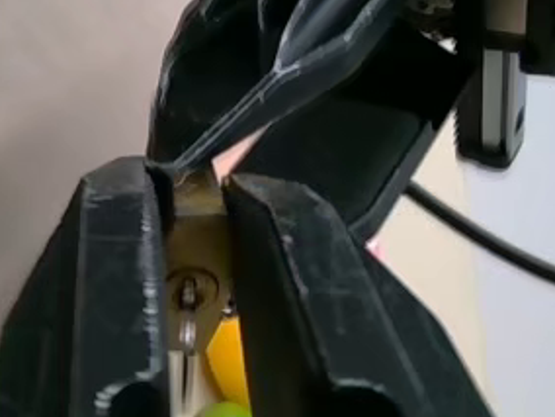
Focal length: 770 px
Measured from the camera, the surface at (x=456, y=398) is 6.8 cm away.
In this image, the depth of the surface at (x=477, y=104) is roughly 18.2 cm.
The depth of the surface at (x=243, y=185) is 9.4 cm.
The surface at (x=124, y=355) lies at roughly 6.2 cm from the camera.
The surface at (x=243, y=185) and the surface at (x=378, y=345) sit about 3.2 cm from each other.
The estimated depth of the surface at (x=378, y=345) from the camera is 6.9 cm.
Of the surface at (x=69, y=120) and the surface at (x=382, y=329), the one sitting further away is the surface at (x=69, y=120).
